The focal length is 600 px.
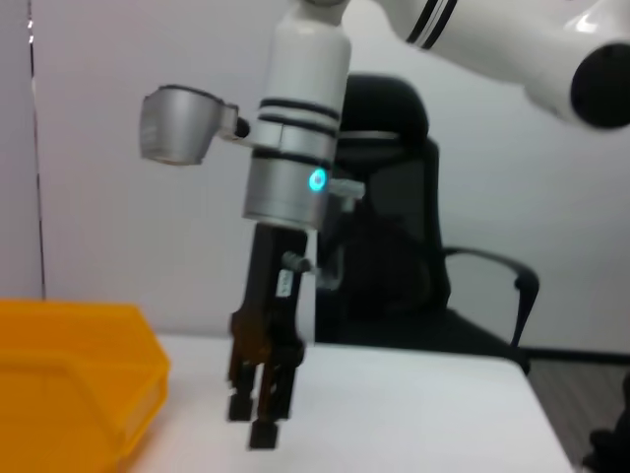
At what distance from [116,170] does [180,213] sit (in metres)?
0.11

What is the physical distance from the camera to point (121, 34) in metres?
0.81

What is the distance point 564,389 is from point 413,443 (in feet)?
7.27

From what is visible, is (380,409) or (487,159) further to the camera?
(487,159)

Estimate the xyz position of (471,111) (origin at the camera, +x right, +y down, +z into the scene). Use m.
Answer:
(0.679, -0.529, 2.512)

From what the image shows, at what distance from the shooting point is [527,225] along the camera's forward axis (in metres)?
2.59

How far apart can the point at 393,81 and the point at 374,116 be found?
0.13 meters

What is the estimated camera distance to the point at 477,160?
8.355 ft

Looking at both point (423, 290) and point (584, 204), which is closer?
point (423, 290)

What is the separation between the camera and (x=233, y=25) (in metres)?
0.80

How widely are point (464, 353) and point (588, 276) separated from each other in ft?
4.33

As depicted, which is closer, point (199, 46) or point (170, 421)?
point (170, 421)

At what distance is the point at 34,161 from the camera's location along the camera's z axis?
2.811 feet

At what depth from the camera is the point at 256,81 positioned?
80.9 cm

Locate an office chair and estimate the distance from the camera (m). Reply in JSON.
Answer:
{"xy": [413, 247], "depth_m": 1.889}

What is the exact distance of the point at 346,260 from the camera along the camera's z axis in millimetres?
1877

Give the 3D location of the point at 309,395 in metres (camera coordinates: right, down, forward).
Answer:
(0.002, 0.175, 0.669)

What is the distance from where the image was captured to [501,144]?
2.53m
